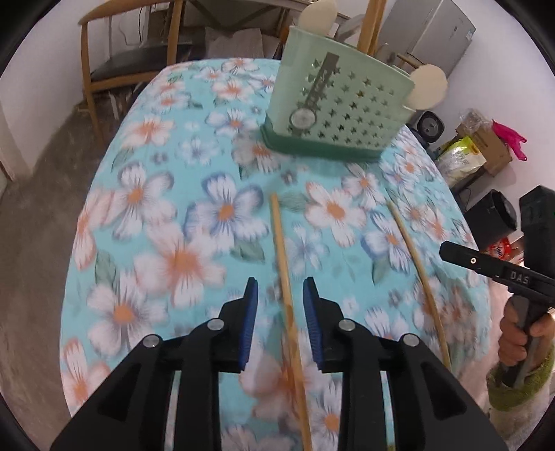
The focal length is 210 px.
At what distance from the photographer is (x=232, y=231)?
0.548ft

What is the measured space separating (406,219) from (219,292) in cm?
23.0

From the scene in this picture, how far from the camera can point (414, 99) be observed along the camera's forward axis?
0.200m

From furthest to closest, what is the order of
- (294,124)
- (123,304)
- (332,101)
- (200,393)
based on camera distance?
(294,124) → (332,101) → (123,304) → (200,393)

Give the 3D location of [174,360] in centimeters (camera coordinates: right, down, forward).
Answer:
(-3.8, 4.9, 6.0)

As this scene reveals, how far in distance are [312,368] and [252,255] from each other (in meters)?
0.097

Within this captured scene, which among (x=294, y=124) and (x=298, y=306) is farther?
(x=294, y=124)

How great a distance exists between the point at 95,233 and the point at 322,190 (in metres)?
0.215

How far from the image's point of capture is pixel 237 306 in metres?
0.091

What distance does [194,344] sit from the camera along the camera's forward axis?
0.208 feet

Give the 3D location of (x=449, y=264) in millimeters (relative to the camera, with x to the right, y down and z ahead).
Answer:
(232, 49, 216)

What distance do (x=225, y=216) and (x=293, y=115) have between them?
0.124m

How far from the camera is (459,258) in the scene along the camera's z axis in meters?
0.147

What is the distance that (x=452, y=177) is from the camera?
3.771ft

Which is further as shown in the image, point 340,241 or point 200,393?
point 340,241

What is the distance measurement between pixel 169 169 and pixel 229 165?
58 mm

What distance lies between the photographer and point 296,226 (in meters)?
0.183

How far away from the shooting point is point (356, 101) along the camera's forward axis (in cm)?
18.4

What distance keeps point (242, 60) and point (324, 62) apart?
0.880 feet

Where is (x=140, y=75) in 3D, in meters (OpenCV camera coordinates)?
(-0.465, -0.520, 0.482)

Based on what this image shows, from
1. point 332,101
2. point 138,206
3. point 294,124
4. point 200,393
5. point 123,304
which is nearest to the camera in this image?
point 200,393

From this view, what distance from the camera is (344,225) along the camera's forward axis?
198 millimetres

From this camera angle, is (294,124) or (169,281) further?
(294,124)
